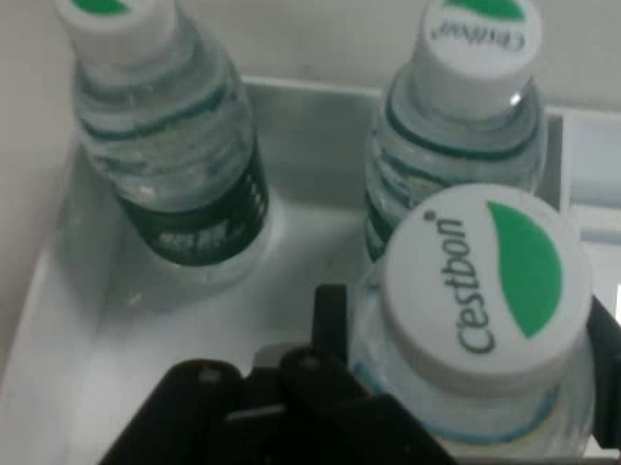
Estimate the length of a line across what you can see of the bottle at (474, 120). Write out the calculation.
Actual span ≈ 5.2 cm
Endpoints: (374, 120), (544, 120)
Apparent span = 544 - 374 = 170 px
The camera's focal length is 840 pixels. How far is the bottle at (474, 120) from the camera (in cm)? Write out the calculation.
Distance = focal length · actual span / apparent span = 840 · 5.2 / 170 = 25.7 cm
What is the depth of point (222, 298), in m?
0.394
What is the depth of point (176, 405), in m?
0.123
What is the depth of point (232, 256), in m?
0.359
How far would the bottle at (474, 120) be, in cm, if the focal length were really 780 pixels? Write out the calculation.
Distance = focal length · actual span / apparent span = 780 · 5.2 / 170 = 23.9 cm
